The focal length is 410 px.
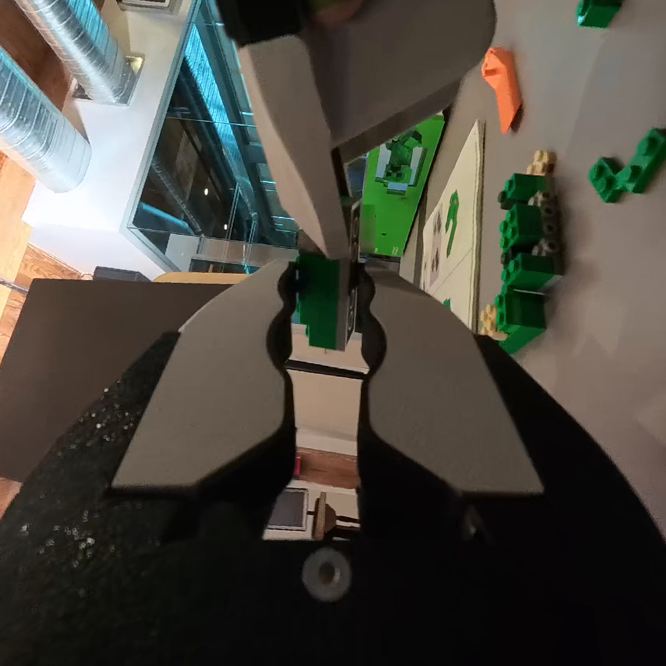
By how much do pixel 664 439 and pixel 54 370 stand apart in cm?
67.6

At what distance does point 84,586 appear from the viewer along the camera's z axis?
0.174 feet

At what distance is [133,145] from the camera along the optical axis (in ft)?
9.599

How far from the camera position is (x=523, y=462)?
0.231ft

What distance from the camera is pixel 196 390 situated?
81 mm

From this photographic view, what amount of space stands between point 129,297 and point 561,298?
0.567 meters

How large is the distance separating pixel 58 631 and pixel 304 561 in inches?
1.09

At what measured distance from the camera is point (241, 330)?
0.096 metres

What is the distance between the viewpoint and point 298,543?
55 millimetres

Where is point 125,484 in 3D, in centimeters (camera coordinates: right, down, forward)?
(-3.3, 2.3, 6.5)

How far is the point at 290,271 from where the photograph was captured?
12.0 cm

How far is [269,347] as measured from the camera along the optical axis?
9.2cm

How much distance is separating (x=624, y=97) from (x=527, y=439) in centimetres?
12.5

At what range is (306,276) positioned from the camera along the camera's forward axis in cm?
12.6

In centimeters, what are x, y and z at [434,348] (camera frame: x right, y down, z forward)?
(2.3, 0.3, 9.2)

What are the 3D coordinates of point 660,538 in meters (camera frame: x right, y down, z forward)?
(0.046, 0.028, 0.062)
